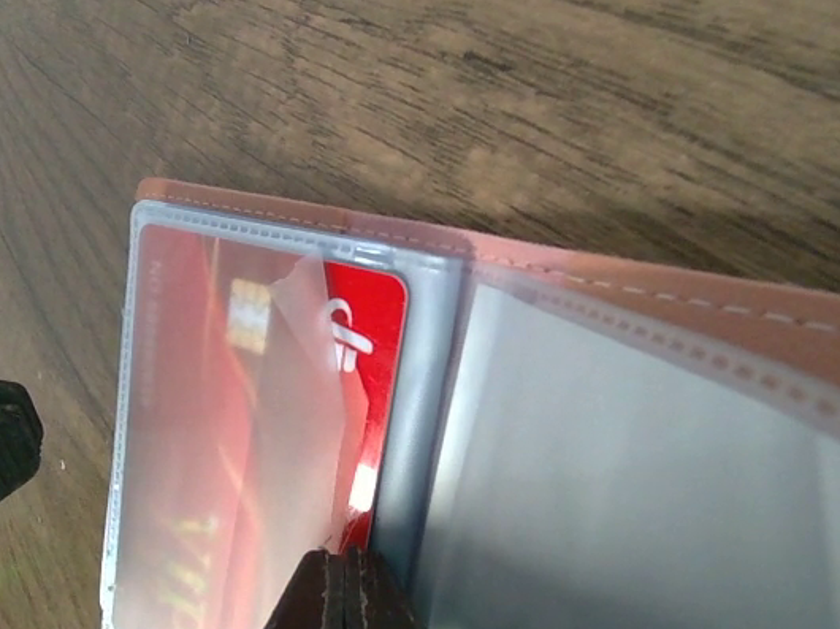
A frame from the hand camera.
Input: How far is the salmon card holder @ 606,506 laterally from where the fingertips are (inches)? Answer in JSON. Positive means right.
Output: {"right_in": 1.1}
